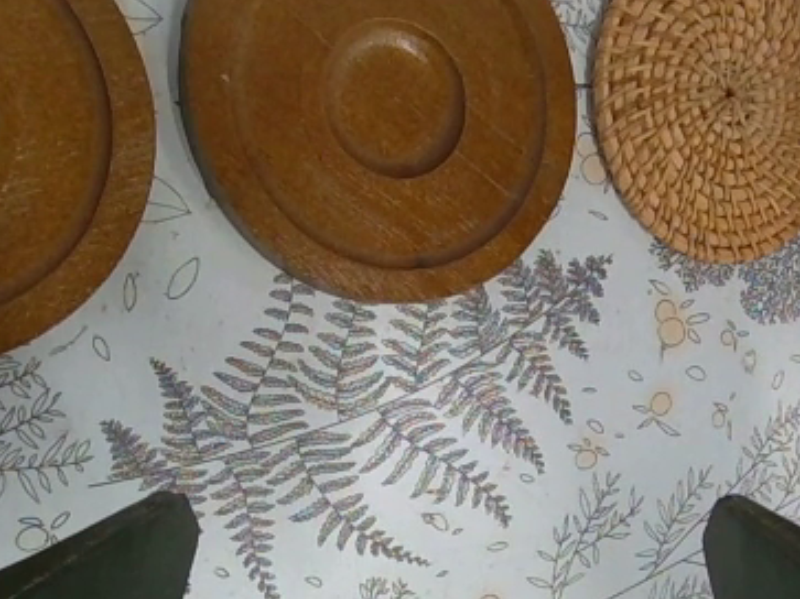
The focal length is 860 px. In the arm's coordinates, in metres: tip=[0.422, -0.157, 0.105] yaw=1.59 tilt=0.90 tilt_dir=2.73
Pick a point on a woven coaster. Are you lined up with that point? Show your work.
Woven coaster: at (719, 71)
Where the gripper would land if lowered vertically: (292, 448)
Gap right in the picture: about 0.138 m
Gap up in the picture: about 0.115 m
Picture right, in the arm's axes = (cos(yaw), sin(yaw)) = (cos(1.59), sin(1.59)) = (-0.019, 1.000)
Picture up, in the arm's axes = (-sin(yaw), cos(yaw)) = (-1.000, -0.019)
Move = gap right * picture right + gap up * picture up = 0.138 * (-0.019, 1.000) + 0.115 * (-1.000, -0.019) = (-0.118, 0.136) m
New position = tip + move = (0.422, -0.157) + (-0.118, 0.136) = (0.304, -0.021) m
Distance to move = sqrt((-0.118)^2 + 0.136^2) = 0.180 m
Lined up (within 0.02 m)? 0.180 >= 0.02, so no
